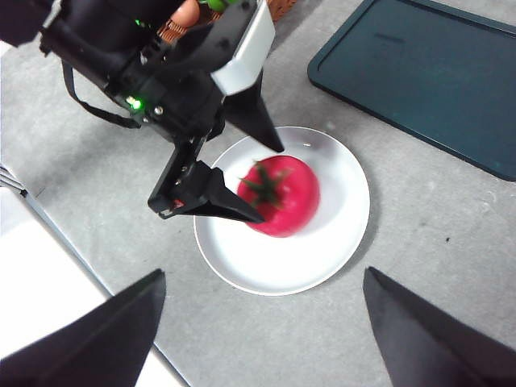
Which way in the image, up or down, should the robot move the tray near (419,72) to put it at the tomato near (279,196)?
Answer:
down
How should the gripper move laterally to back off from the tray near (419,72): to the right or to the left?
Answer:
left
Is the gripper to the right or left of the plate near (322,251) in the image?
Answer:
left
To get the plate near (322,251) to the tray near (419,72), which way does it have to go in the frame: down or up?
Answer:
up
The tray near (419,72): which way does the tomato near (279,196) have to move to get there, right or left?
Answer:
right
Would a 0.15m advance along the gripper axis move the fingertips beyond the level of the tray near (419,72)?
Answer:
no
